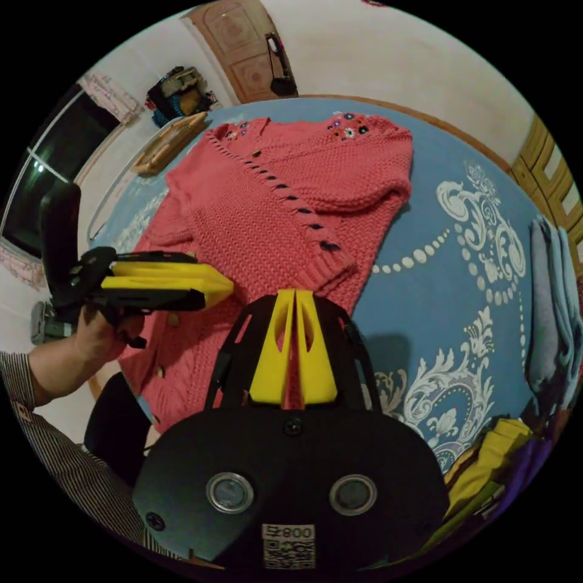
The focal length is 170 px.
Does the surface at (400,334) or the surface at (269,155) sit farther from the camera?
The surface at (269,155)
What is the depth value of the surface at (238,235) in inches?
12.7 in
Does the camera see the surface at (240,212) at a greater distance than the surface at (336,251)? Write 1 for yes and 0 for no.
1
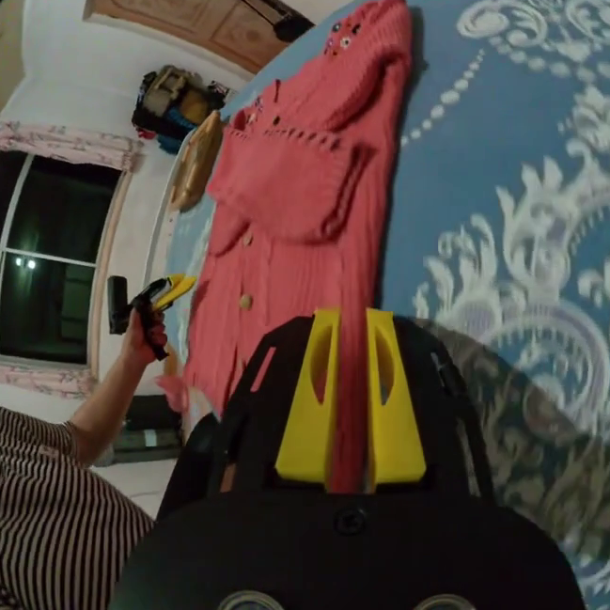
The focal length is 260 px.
Does the surface at (142,153) or the surface at (545,342) sit farther from the camera?
The surface at (142,153)
What is the depth value of the surface at (295,278) in inches?
20.1 in
Does the camera see the surface at (563,166) at a greater distance than the surface at (134,223)? Write 1 for yes and 0 for no.
0
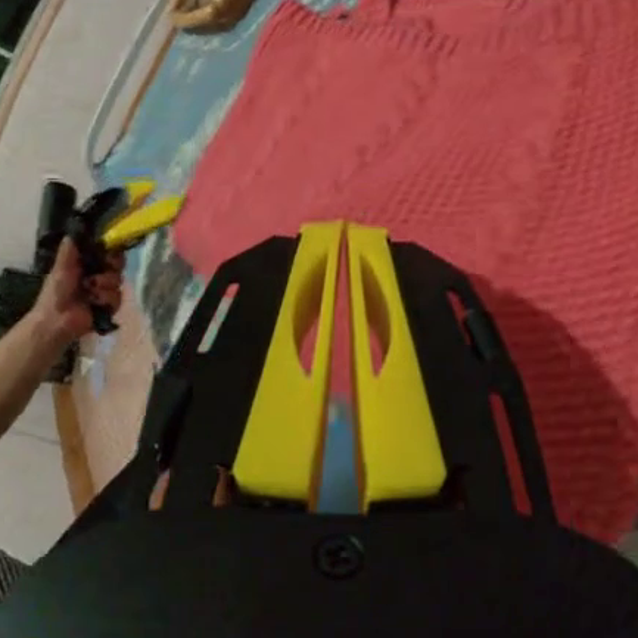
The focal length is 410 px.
Does the surface at (153,283) or the surface at (56,56) sit farther from the camera?
The surface at (56,56)
What is the depth value of the surface at (190,11) in inches?
44.9 in
Does the camera see the surface at (103,50) at a greater distance than the surface at (223,71)? Write 1 for yes and 0 for no.
1
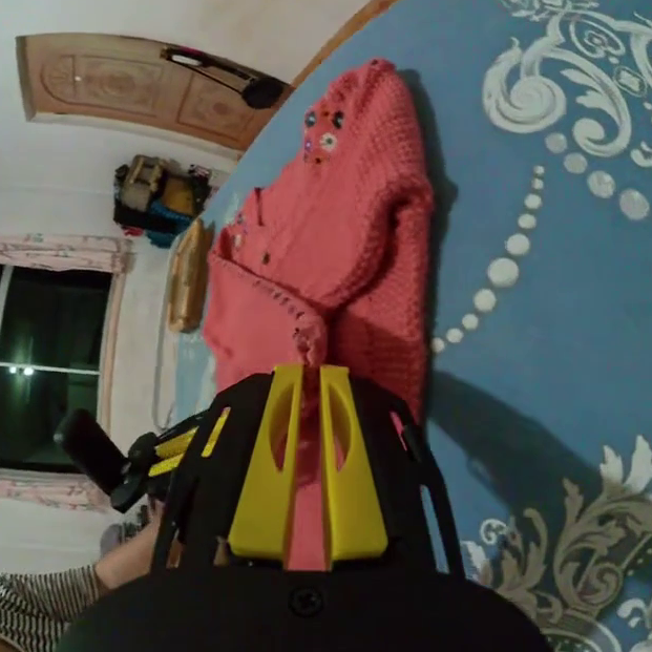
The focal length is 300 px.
Does the surface at (469,508) or the surface at (362,301) sit farther from the camera?
The surface at (362,301)
What is the depth value of the surface at (484,153) in inches?
12.2 in
Does the camera see the surface at (380,188) at a greater distance than the surface at (213,324)? Write 1 for yes and 0 for no.
0
